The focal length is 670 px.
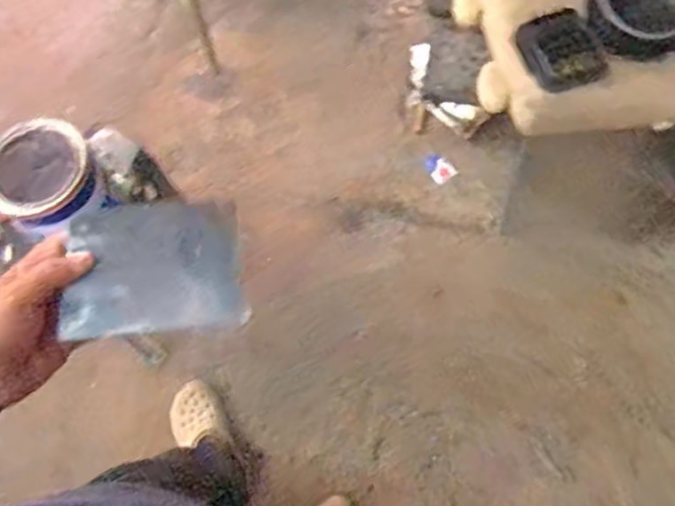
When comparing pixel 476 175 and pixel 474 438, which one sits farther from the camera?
pixel 476 175

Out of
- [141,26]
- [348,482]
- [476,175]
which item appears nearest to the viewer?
[348,482]

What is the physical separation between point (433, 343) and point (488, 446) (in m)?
0.26

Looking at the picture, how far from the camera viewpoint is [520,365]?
4.898ft

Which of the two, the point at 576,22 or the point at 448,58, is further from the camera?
the point at 448,58

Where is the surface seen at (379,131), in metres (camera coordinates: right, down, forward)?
(0.113, -0.324, 1.791)

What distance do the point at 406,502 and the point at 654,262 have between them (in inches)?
30.91

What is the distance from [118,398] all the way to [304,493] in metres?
0.48

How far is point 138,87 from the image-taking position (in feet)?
6.17

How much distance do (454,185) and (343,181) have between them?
0.29 m

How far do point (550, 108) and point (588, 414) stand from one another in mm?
638

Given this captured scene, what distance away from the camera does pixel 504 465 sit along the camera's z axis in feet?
4.66

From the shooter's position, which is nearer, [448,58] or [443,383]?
[448,58]

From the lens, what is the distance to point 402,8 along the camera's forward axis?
6.340ft

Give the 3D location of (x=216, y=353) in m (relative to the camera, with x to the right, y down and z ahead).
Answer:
(-0.279, 0.232, 1.540)

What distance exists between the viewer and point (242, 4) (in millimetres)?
1905

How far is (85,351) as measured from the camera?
61.73 inches

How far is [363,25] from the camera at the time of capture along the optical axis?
75.70 inches

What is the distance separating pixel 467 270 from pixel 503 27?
58.1cm

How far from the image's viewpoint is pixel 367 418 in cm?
153.3

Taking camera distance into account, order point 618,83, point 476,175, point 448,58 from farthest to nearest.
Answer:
point 476,175, point 448,58, point 618,83

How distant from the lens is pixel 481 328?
5.081ft

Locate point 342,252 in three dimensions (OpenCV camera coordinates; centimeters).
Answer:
(1.2, -0.1, 170.1)
